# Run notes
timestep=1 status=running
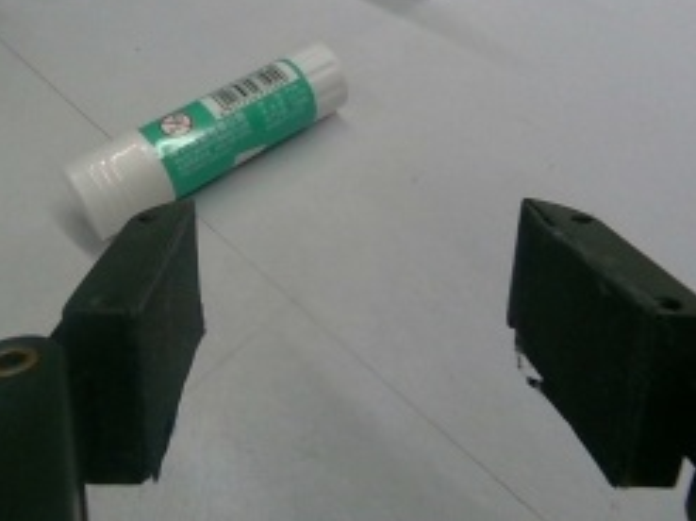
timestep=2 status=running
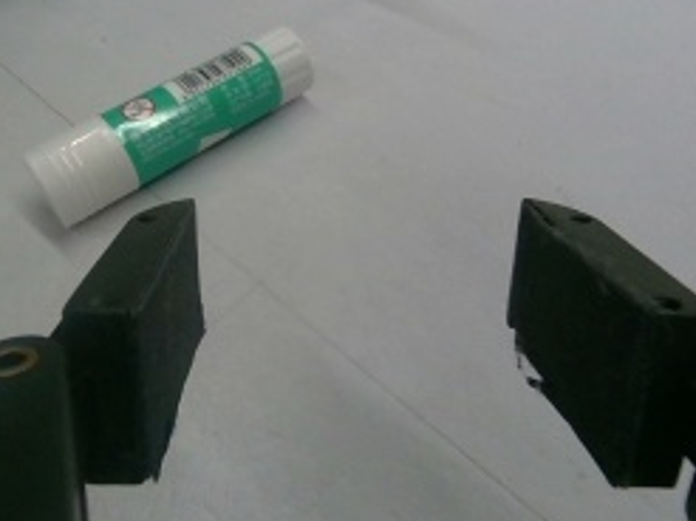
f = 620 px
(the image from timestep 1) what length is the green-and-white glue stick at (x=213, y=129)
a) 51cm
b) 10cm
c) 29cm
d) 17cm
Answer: b
